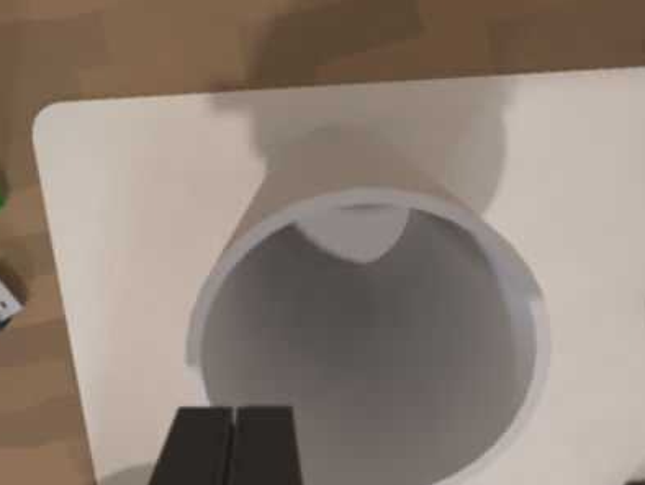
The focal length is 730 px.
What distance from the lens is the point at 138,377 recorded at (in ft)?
0.88

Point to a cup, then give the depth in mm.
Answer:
(372,323), 219 mm

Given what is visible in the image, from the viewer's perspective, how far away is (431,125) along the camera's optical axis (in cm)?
23.6

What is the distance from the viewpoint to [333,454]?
172 mm

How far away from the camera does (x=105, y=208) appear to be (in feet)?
0.80

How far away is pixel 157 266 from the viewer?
0.25 metres

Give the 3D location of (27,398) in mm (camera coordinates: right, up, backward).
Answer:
(-111, -58, -271)

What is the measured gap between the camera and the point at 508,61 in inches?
9.08

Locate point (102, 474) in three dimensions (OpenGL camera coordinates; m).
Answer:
(-0.086, -0.090, -0.283)

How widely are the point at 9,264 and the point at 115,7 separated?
97mm

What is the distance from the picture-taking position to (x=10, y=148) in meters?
0.23

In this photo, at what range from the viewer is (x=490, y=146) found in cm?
23.9
